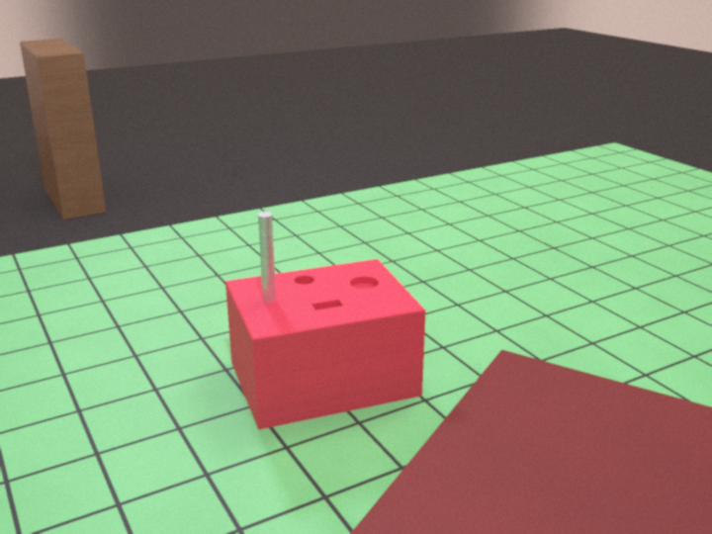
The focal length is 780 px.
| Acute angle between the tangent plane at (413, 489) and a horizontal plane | 0 deg |
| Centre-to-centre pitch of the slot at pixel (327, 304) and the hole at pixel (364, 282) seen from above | 1.2 inches |
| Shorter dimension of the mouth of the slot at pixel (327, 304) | 0.3 inches |
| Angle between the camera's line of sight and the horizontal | 25 deg |
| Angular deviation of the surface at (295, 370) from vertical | 0 deg |
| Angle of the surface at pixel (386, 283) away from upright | 90 deg |
